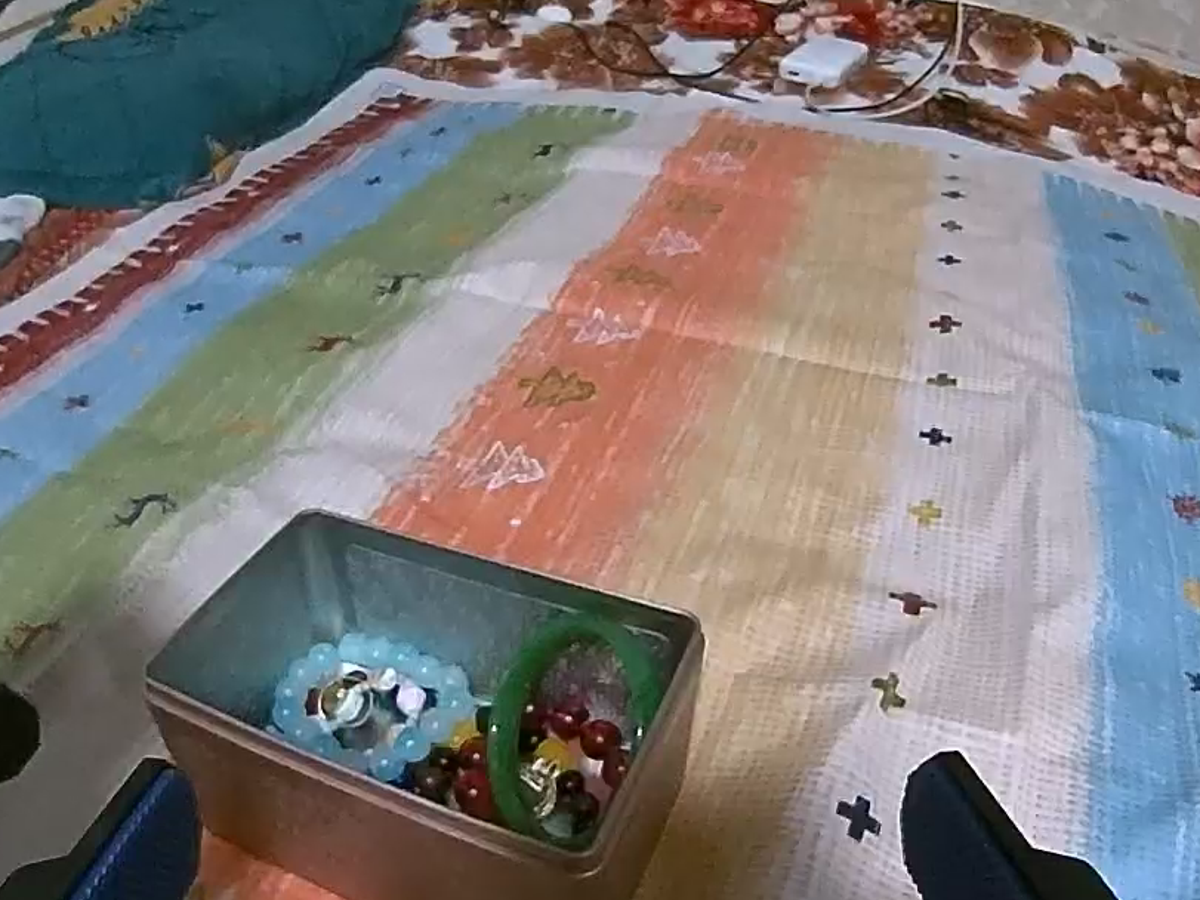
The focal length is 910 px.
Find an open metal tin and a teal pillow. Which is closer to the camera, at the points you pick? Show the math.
Open metal tin: pixel (420, 869), depth ≈ 22.4 cm
Teal pillow: pixel (167, 64), depth ≈ 78.3 cm
Compare the depths: 22.4 < 78.3
Closer: open metal tin
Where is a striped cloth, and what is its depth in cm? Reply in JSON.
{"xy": [1162, 447], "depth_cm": 41.2}
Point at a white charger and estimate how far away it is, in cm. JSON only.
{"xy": [818, 59], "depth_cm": 90.9}
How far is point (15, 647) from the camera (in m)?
0.337
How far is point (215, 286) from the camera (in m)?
0.591
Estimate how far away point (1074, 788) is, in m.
0.271
